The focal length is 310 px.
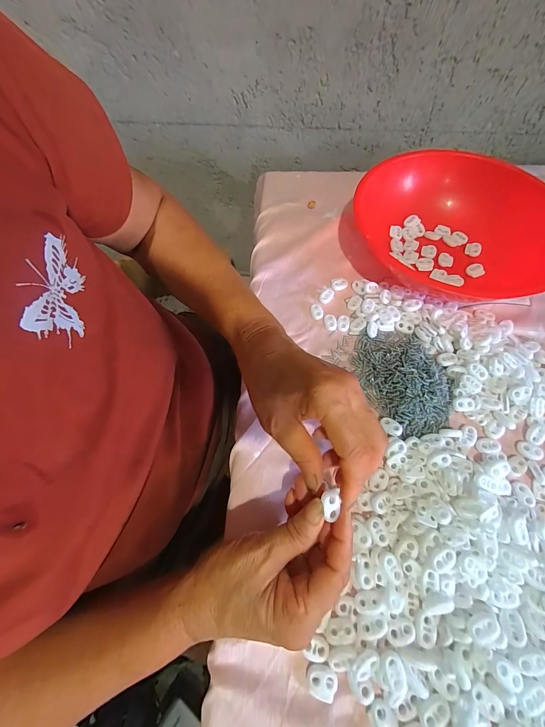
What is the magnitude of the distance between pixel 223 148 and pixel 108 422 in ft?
2.416

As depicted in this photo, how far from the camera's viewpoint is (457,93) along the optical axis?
1.873 ft

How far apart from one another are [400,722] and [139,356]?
0.318 meters

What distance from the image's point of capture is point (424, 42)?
0.511 metres

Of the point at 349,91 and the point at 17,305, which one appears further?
the point at 349,91

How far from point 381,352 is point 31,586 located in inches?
13.38

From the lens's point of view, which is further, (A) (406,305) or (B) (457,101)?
(B) (457,101)

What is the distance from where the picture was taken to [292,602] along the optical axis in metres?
0.212

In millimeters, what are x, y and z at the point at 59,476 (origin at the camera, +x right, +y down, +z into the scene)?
(-134, 70, 207)

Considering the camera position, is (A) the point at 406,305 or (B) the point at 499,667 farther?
(A) the point at 406,305

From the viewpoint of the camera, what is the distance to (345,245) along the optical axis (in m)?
0.427

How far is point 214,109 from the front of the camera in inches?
25.06

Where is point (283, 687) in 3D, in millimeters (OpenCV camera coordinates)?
(9, 235, 246)

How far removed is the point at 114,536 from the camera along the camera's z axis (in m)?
0.256

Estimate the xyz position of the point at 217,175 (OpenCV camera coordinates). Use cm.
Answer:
(-13.9, -48.9, 77.2)

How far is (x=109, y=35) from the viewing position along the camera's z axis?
21.23 inches

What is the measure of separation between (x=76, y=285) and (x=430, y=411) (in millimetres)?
323

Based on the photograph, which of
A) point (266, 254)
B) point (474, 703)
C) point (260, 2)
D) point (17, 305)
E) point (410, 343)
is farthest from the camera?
point (260, 2)

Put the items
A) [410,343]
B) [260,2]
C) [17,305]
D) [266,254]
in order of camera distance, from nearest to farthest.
[17,305] → [410,343] → [266,254] → [260,2]

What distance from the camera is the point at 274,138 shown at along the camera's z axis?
0.678m

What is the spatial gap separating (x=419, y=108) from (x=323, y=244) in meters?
0.464

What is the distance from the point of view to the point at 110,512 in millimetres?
243

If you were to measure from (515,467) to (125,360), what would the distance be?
0.359 metres
